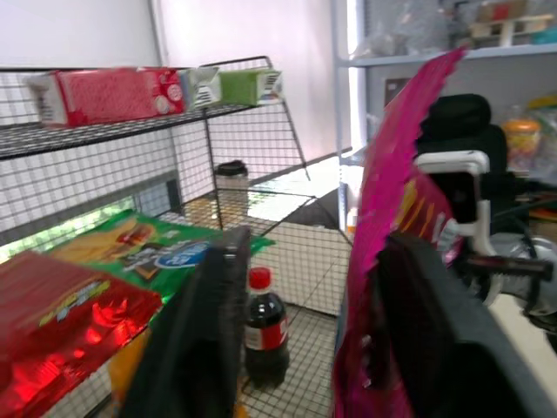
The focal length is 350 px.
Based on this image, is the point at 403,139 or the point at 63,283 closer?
the point at 403,139

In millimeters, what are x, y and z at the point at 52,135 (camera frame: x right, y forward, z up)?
(-183, 274, 61)

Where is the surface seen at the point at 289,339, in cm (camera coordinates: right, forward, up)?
(1.5, 51.0, -19.2)

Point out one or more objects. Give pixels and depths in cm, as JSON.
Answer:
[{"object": "cola bottle", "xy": [263, 335], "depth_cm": 40.5}]

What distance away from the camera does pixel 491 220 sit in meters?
0.232

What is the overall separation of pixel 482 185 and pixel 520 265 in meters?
0.053

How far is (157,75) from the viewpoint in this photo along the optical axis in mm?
319

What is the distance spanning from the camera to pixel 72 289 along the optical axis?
9.24 inches

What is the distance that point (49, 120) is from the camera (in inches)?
10.83

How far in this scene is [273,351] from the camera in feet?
1.374

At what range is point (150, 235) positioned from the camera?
337 millimetres

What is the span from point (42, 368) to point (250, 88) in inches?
13.69

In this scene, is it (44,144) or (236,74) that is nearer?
(44,144)

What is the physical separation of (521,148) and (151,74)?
1.415m

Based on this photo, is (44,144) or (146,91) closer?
(44,144)

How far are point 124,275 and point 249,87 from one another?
26.7cm

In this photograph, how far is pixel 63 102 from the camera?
10.21 inches

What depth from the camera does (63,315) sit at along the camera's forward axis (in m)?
0.209
